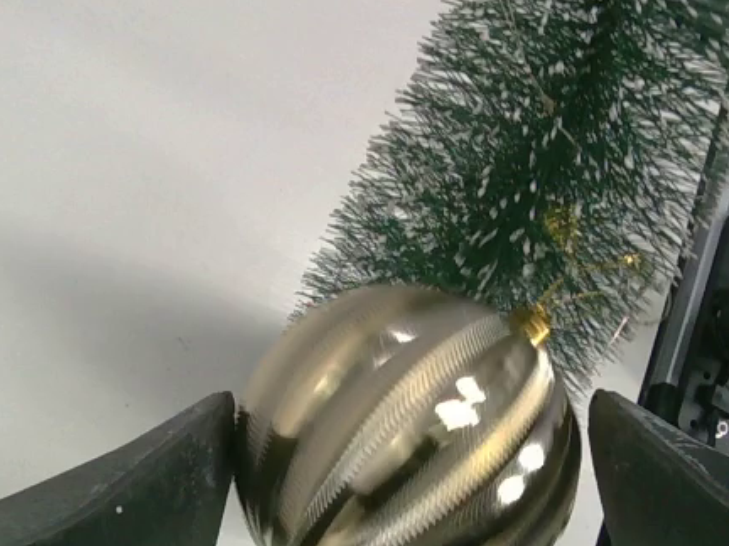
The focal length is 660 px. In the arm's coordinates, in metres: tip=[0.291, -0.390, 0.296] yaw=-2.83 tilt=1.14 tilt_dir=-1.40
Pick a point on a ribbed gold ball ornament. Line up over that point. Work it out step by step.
Ribbed gold ball ornament: pixel (409, 467)
Going straight down, the gripper lands at: (412, 406)
Error right in the image: about -0.009 m
Error up in the image: about -0.014 m
Image right, in the arm's axes = (cos(yaw), sin(yaw)) = (cos(-2.83), sin(-2.83)) = (-0.952, -0.307)
Image up, in the arm's axes = (-sin(yaw), cos(yaw)) = (0.307, -0.952)
Move = error right * image right + error up * image up = -0.009 * (-0.952, -0.307) + (-0.014) * (0.307, -0.952) = (0.004, 0.016) m
Target = tip + move = (0.291, -0.390) + (0.004, 0.016) = (0.295, -0.374) m
Distance to move = sqrt(0.004^2 + 0.016^2) = 0.016 m
Already lined up (within 0.02 m)? 0.016 < 0.02, so yes
